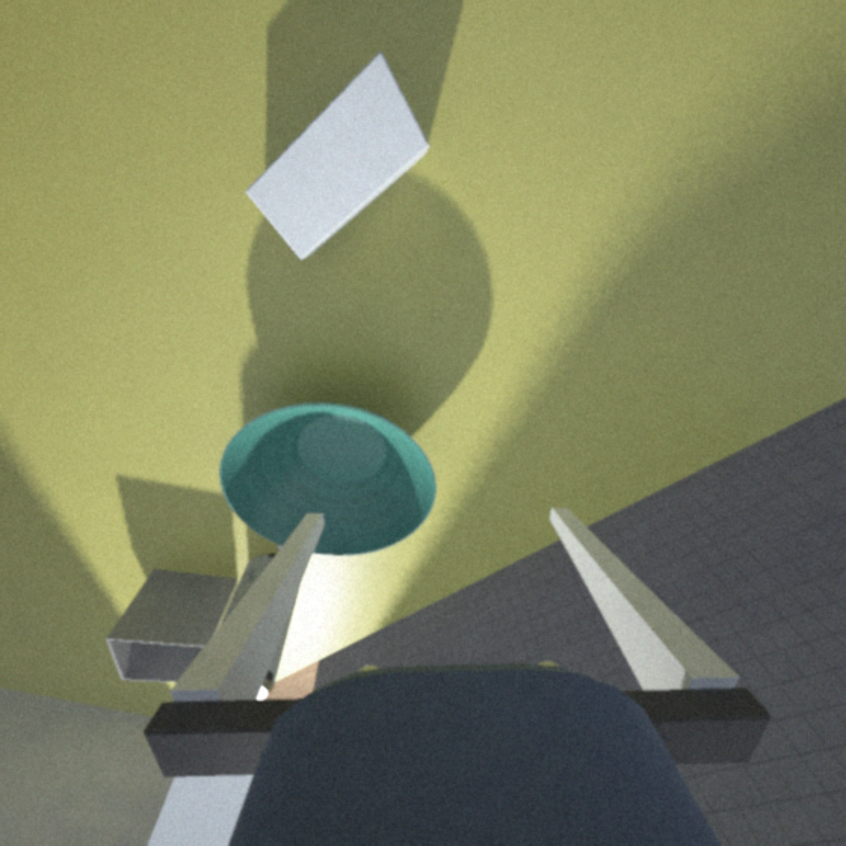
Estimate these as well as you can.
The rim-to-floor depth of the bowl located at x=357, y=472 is 5.3 centimetres.
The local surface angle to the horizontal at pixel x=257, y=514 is 61 degrees.
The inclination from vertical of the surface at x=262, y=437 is 37 degrees.
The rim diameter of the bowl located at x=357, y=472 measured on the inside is 15.9 centimetres.
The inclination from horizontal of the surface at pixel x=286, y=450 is 47 degrees.
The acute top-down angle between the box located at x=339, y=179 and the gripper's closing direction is 34 degrees.
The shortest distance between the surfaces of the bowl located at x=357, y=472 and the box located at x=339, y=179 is 8.4 centimetres.
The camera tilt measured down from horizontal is 56 degrees.
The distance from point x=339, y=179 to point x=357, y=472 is 22.6 centimetres.
